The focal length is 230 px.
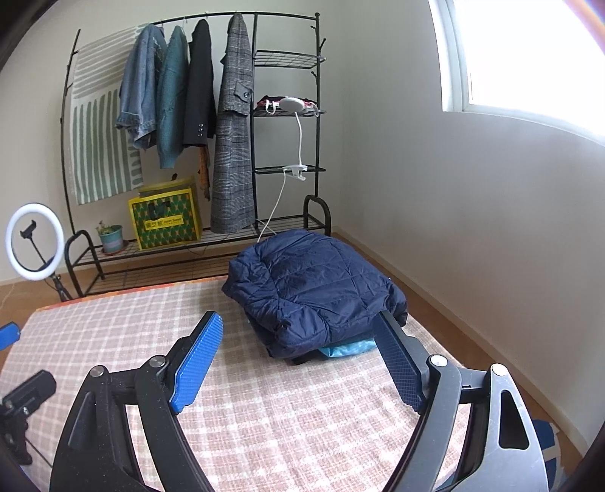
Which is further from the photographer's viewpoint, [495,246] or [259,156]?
[259,156]

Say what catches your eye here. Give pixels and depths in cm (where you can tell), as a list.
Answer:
- plaid coat [232,132]: 77.6 cm
- light blue garment [348,347]: 36.9 cm
- checked mat [264,408]: 28.3 cm
- black clothes rack [254,151]
- folded navy quilted jacket [315,285]: 41.4 cm
- ring light [35,242]

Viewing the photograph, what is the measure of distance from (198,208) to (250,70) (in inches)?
27.00

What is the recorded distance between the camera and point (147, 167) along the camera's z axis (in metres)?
0.926

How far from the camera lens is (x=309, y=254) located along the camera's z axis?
50.4 cm

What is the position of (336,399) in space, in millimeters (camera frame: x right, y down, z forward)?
(58, 224, 299)

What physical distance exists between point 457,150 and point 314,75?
823mm

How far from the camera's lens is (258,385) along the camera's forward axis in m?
0.321

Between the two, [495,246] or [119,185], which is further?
[119,185]

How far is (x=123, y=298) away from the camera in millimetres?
505

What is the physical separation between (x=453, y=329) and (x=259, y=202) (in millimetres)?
1367

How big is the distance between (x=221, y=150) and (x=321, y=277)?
2.101 ft

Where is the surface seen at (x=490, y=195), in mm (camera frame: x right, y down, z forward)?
(703, -205, 612)

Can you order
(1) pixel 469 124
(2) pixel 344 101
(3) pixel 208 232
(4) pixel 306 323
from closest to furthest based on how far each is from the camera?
(4) pixel 306 323
(1) pixel 469 124
(3) pixel 208 232
(2) pixel 344 101

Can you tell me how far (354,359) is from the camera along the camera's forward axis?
37.6 centimetres

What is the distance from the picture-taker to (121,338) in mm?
369

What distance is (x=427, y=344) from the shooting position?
1.288 ft

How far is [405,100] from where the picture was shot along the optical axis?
898 mm
